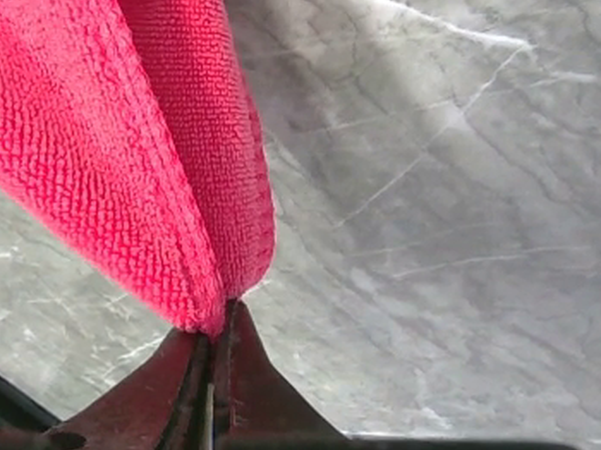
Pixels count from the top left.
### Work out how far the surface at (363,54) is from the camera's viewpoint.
14.8 cm

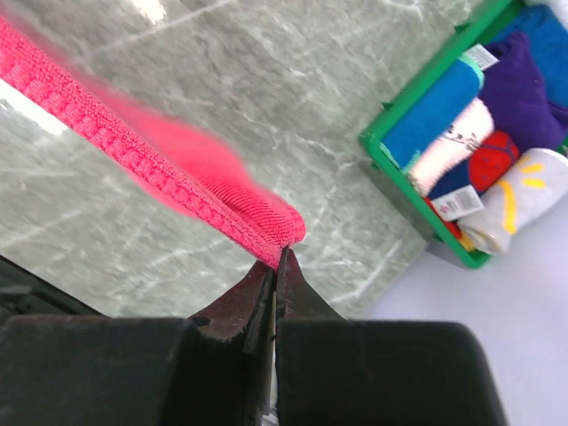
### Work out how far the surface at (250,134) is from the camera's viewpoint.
39.0 cm

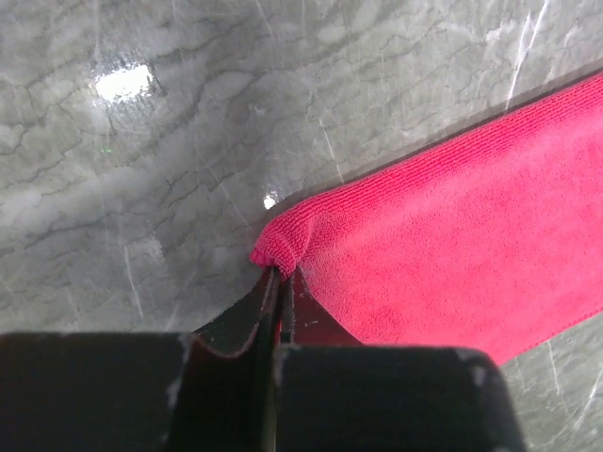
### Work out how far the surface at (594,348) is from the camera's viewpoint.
23.6 cm

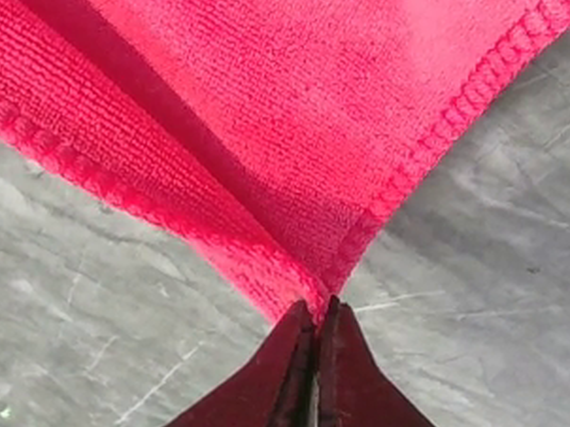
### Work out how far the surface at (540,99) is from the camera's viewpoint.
13.7 cm

